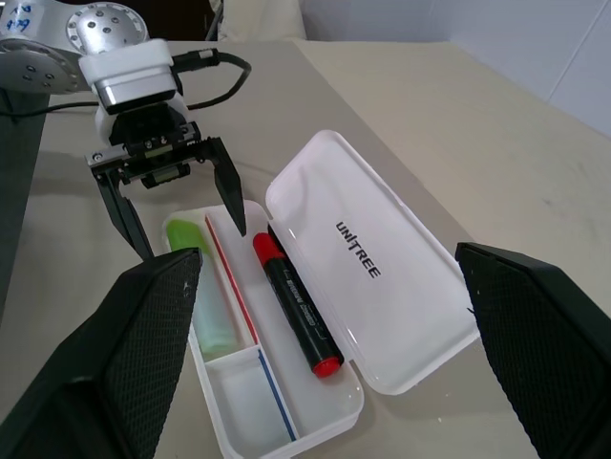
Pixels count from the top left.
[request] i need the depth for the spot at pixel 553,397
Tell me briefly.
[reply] Around 0.06 m.
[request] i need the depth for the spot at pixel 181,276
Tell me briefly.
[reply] Around 0.09 m.
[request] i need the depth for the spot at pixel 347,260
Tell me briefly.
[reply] Around 0.27 m.
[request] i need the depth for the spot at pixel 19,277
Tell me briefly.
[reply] Around 0.27 m.
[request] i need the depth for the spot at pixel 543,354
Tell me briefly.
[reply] Around 0.07 m.
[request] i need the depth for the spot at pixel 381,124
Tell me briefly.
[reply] Around 0.49 m.
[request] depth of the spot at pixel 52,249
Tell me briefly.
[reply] 0.29 m from the camera.
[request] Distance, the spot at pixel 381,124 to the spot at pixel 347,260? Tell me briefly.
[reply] About 0.28 m.
